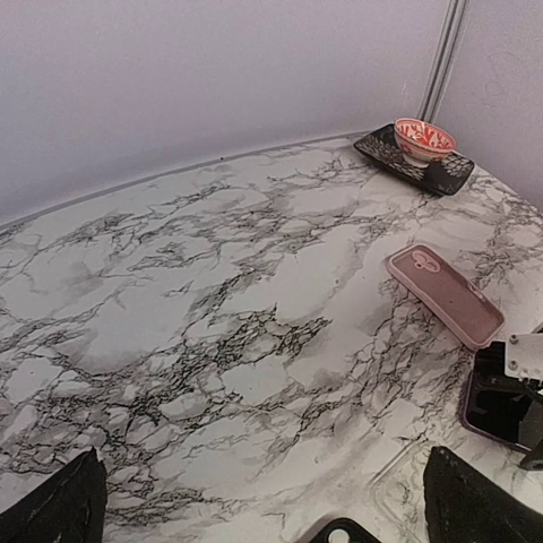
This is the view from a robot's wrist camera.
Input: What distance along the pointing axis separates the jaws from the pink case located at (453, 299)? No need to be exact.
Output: 30 cm
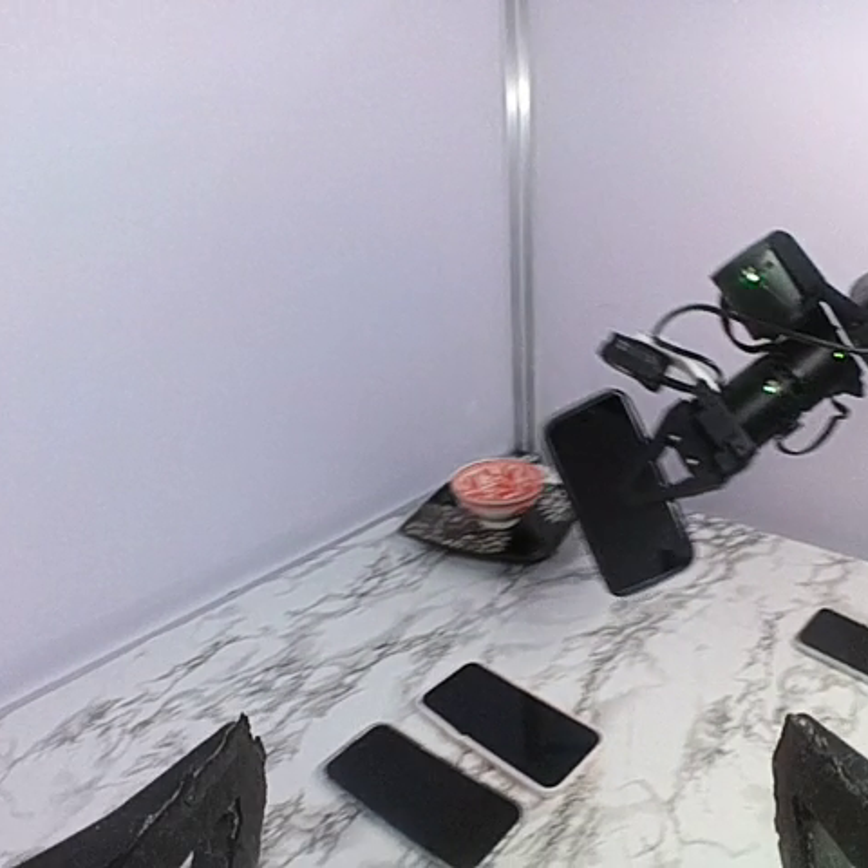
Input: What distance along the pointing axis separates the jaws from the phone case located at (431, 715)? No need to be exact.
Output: 27 cm
